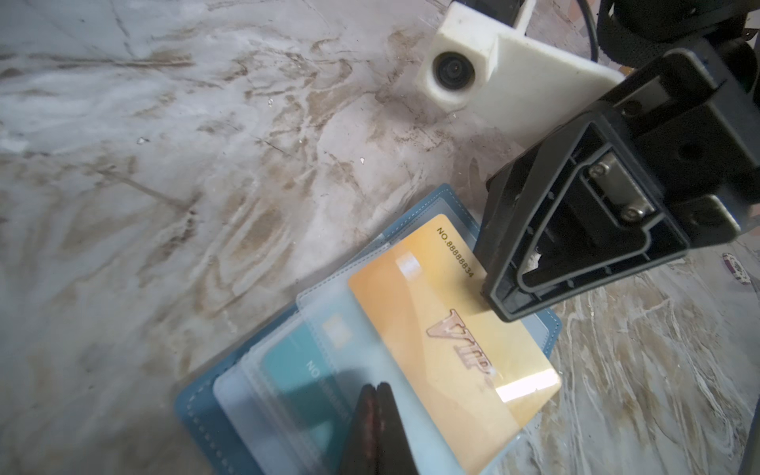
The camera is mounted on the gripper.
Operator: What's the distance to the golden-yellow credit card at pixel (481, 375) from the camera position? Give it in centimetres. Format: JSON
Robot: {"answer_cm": 9.8}
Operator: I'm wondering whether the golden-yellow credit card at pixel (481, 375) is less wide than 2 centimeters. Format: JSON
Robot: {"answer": false}
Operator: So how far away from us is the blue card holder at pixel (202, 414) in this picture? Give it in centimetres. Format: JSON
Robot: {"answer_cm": 8.5}
